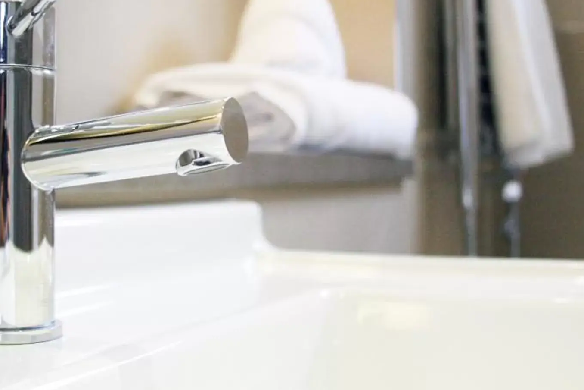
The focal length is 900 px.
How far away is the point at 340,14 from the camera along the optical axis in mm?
1329

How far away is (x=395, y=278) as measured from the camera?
642 millimetres

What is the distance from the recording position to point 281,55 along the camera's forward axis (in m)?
1.09

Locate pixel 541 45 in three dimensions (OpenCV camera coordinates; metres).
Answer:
(0.46, -0.28, 1.73)

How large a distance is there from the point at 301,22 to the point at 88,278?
65 centimetres

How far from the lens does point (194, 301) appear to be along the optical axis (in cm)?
55

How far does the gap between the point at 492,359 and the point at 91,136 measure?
1.01 feet

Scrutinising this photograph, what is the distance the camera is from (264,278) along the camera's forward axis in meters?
0.68

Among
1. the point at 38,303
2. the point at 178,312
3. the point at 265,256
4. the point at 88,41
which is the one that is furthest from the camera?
the point at 88,41

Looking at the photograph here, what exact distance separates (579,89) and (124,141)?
1743 mm

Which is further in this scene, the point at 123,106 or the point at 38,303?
the point at 123,106

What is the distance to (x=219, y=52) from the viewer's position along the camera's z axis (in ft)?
3.83

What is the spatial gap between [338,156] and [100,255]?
1.61 ft

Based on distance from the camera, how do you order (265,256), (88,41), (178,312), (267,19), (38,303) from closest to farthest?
(38,303) < (178,312) < (265,256) < (88,41) < (267,19)

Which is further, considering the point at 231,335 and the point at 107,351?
the point at 231,335

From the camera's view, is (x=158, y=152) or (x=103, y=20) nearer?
(x=158, y=152)

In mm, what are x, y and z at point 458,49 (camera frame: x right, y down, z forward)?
(261, -231, 1457)

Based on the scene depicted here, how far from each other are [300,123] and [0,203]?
1.74 feet

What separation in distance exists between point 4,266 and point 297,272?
0.32 metres

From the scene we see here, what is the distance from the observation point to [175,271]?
2.06 ft

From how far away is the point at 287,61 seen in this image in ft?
3.57

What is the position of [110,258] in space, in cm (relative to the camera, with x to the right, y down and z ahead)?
(-12, 4, 56)

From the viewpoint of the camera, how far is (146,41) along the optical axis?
0.98m
